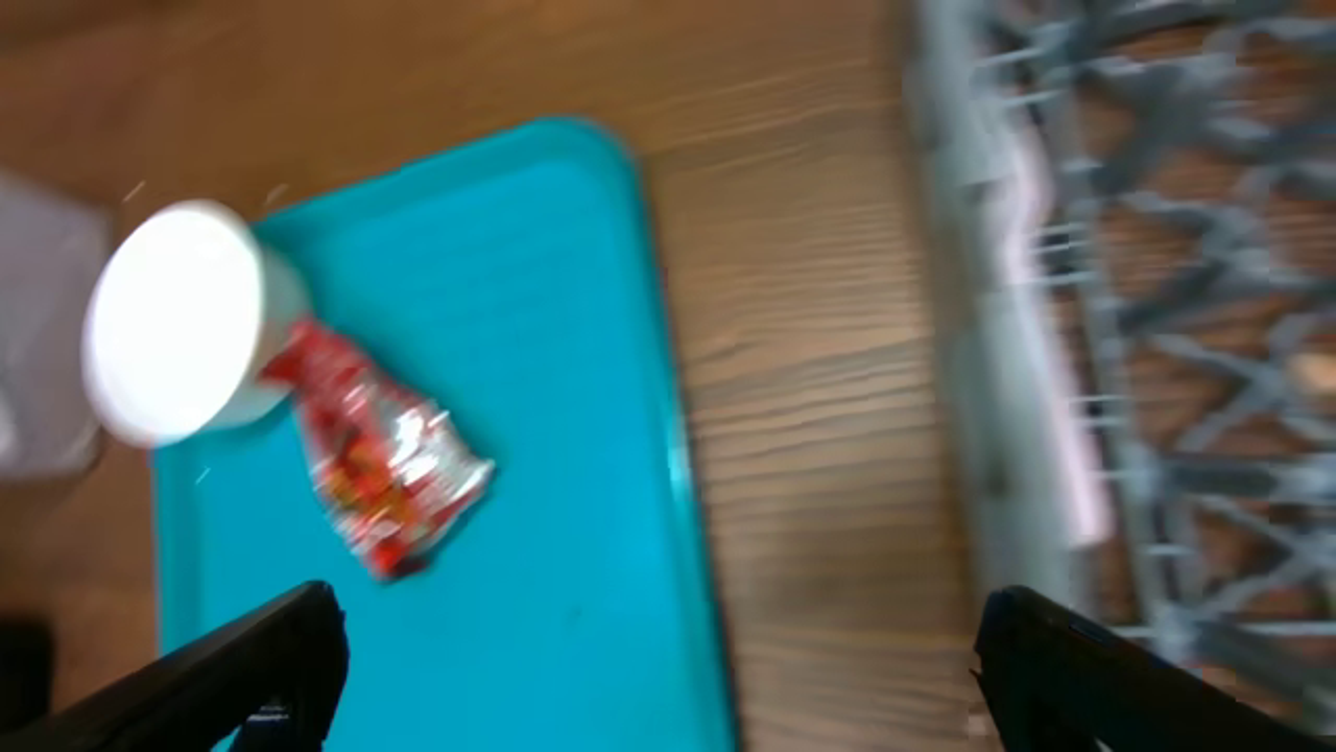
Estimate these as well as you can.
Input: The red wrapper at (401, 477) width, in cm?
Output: 6.2 cm wide.
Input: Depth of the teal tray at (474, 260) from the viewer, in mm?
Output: Somewhere near 343 mm.
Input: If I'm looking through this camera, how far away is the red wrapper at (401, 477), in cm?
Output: It's roughly 31.5 cm from the lens.
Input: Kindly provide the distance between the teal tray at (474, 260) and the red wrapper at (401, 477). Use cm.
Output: Best guess: 11.3 cm.
